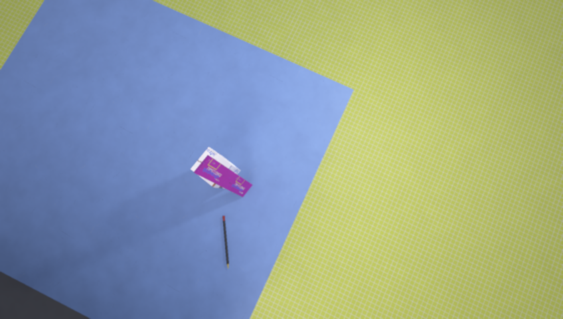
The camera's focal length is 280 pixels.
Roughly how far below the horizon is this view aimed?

83 degrees.

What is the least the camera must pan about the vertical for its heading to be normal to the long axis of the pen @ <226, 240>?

83 degrees.

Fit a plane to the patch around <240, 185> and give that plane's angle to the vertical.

18 degrees.

